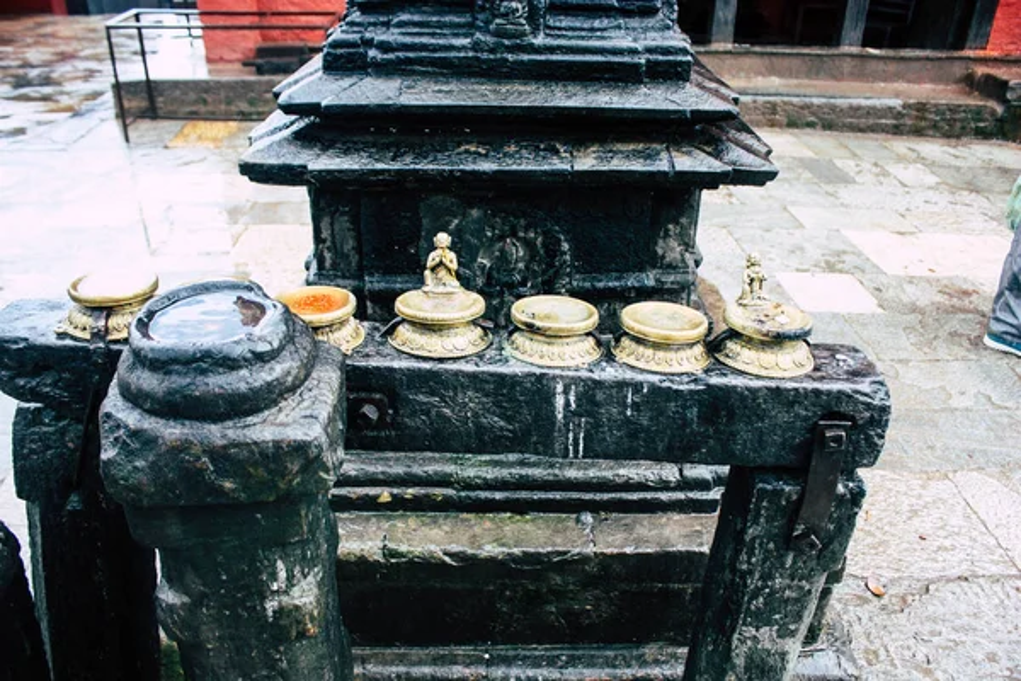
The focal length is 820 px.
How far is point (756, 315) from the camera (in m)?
1.622
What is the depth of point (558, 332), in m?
1.650
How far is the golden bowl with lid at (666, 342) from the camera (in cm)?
163.8
